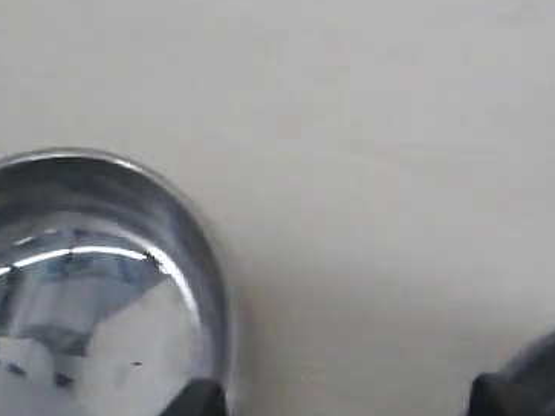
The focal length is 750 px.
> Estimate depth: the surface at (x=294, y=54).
The surface at (x=294, y=54) sits about 32.3 cm away.
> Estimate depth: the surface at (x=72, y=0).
The surface at (x=72, y=0) sits about 36.6 cm away.
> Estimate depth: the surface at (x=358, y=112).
The surface at (x=358, y=112) sits about 30.7 cm away.
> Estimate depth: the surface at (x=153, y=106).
The surface at (x=153, y=106) sits about 33.8 cm away.
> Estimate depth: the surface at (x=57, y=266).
The surface at (x=57, y=266) sits about 30.5 cm away.
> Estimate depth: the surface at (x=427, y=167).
The surface at (x=427, y=167) sits about 29.2 cm away.
